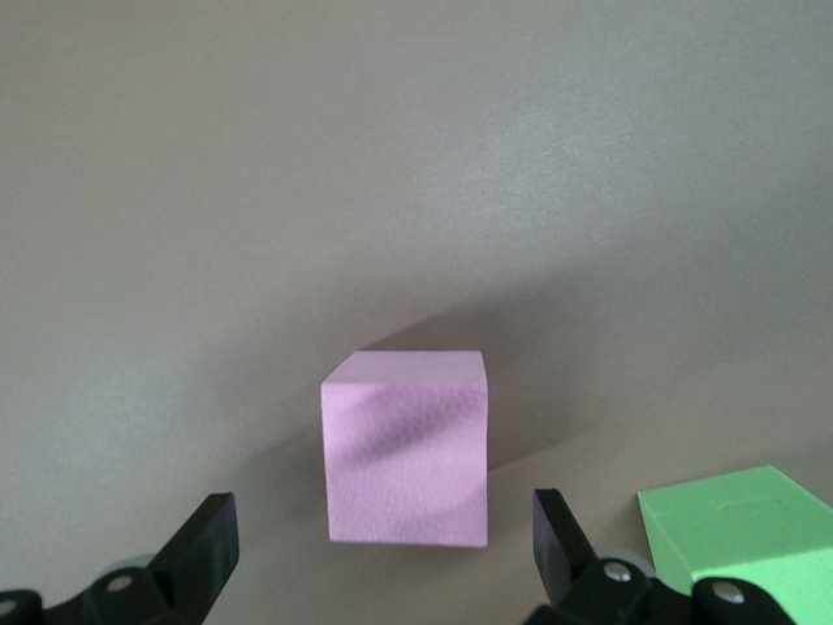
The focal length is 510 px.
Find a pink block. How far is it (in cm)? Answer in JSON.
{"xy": [404, 410], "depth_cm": 17.6}
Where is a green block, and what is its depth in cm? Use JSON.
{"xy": [750, 526], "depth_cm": 19.4}
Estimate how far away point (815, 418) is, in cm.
22.2
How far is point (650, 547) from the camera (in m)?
0.235
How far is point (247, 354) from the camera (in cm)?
24.4
